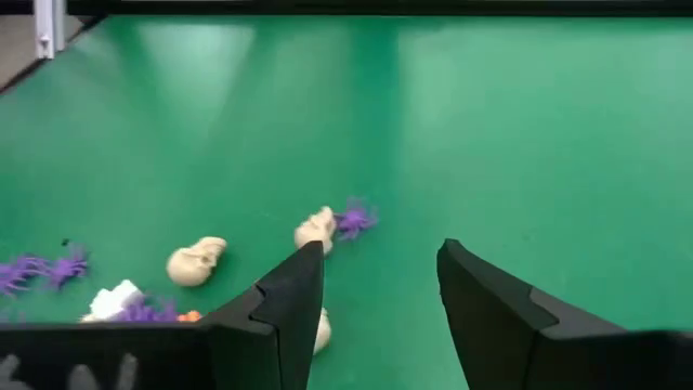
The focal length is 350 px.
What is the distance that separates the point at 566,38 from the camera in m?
0.364

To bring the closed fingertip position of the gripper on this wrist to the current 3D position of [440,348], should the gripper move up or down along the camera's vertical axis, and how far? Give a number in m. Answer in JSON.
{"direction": "down", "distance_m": 0.062}

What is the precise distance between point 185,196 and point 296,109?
4.71 inches

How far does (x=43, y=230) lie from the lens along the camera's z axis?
0.242 metres

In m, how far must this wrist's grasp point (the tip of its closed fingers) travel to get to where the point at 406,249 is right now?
0.117

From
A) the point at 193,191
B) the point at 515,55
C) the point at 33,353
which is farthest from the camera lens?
the point at 515,55

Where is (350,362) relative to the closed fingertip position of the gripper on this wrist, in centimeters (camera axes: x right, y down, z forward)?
(-1.0, 6.8, 7.3)

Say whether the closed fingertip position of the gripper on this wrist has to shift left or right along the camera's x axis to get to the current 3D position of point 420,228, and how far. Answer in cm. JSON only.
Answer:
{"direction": "right", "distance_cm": 3.7}

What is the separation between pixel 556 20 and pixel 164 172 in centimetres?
42.9

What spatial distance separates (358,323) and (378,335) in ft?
0.040

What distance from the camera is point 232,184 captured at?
26.0cm

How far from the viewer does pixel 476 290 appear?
78 millimetres

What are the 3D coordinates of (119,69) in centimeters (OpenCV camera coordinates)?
(-24.2, -13.2, 36.8)

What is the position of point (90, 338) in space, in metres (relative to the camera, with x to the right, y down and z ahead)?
(-0.026, 0.014, 0.035)

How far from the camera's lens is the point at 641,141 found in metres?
0.272

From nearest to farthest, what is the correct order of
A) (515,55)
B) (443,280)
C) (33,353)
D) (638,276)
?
(33,353)
(443,280)
(638,276)
(515,55)

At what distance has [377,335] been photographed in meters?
0.190

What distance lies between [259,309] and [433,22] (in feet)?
1.340

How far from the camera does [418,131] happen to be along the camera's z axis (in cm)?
28.9

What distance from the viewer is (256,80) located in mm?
344

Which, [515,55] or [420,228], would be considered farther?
[515,55]

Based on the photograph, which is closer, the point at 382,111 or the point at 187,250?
the point at 187,250

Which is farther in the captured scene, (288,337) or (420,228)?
(420,228)

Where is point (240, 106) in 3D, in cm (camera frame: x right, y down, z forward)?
(-9.8, -8.0, 31.9)

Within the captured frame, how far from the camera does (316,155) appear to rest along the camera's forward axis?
0.276 meters

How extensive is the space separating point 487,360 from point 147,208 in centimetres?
24.9

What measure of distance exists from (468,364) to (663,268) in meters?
0.200
